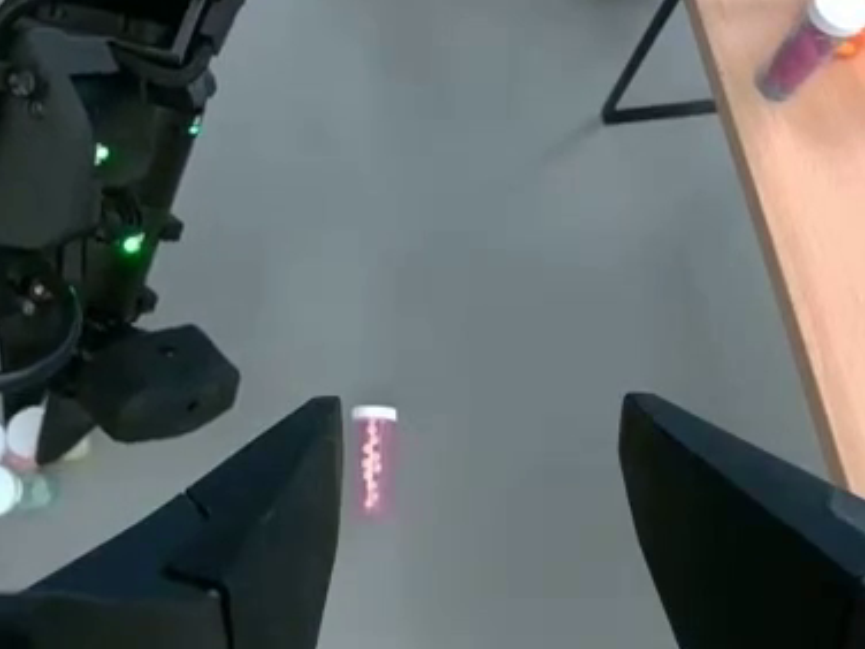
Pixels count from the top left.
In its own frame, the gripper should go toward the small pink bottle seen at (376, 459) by 4.1 cm left and 18.9 cm down.
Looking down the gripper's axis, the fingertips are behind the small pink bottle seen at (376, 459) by 29.9 cm.
